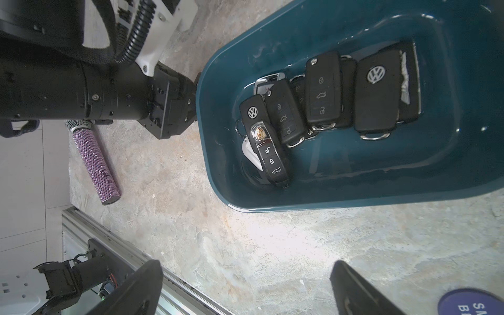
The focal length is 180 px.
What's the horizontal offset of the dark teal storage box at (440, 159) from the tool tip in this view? right by 17.3cm
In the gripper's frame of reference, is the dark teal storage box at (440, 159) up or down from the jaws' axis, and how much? up by 2.1cm
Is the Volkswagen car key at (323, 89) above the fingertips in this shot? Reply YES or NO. YES
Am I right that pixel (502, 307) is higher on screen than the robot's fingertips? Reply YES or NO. NO
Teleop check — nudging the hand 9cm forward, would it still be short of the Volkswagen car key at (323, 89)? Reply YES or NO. YES
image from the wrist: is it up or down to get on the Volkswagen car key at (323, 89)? up
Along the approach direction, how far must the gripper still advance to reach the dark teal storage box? 8.2cm
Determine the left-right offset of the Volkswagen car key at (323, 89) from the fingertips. right by 7.6cm
